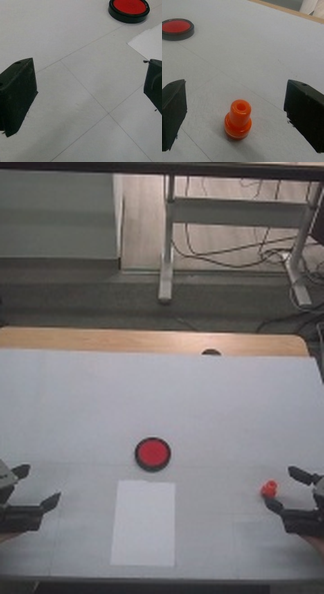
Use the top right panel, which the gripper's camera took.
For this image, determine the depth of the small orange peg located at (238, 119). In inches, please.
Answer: approx. 4.8 inches
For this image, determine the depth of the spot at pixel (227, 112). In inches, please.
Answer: approx. 6.4 inches
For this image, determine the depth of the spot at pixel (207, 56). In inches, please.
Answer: approx. 9.0 inches
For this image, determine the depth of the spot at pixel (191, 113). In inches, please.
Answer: approx. 6.1 inches
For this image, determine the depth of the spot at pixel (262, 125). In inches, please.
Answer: approx. 6.2 inches
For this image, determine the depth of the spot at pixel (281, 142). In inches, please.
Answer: approx. 5.8 inches
